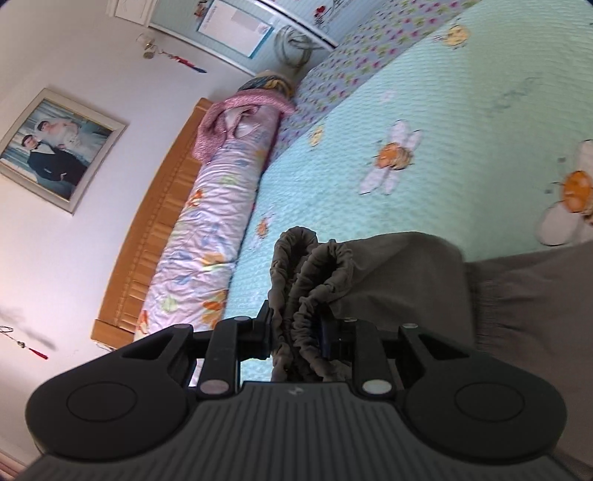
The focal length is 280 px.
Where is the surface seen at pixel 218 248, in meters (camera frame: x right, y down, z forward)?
(-0.315, 0.027, 1.050)

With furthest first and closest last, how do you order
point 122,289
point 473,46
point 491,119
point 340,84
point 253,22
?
point 253,22 > point 122,289 > point 340,84 > point 473,46 > point 491,119

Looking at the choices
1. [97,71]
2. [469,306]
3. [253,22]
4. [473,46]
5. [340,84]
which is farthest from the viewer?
[253,22]

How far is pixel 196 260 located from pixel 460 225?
929 mm

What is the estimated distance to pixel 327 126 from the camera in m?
0.883

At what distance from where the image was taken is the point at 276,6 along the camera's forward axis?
1.653 metres

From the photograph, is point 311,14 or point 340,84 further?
point 311,14

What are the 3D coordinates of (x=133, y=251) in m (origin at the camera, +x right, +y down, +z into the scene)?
(-0.889, 0.054, 1.297)

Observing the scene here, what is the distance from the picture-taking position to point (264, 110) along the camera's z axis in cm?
133.6

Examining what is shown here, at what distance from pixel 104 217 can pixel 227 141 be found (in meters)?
0.882

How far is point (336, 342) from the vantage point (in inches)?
3.63

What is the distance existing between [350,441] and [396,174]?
0.523 metres

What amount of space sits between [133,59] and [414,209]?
8.213ft

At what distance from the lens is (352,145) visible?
0.692 m

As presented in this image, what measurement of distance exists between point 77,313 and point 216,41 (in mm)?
2481

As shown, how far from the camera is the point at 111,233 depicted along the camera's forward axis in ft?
4.426

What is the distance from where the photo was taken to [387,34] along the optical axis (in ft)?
2.563

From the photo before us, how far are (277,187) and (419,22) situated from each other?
812 millimetres

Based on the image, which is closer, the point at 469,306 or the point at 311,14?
the point at 469,306

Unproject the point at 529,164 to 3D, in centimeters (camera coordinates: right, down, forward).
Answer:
(30.7, -10.3, 26.0)

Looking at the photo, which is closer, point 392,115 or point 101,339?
point 392,115

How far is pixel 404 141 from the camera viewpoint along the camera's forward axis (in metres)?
0.514

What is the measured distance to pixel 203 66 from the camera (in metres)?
2.004
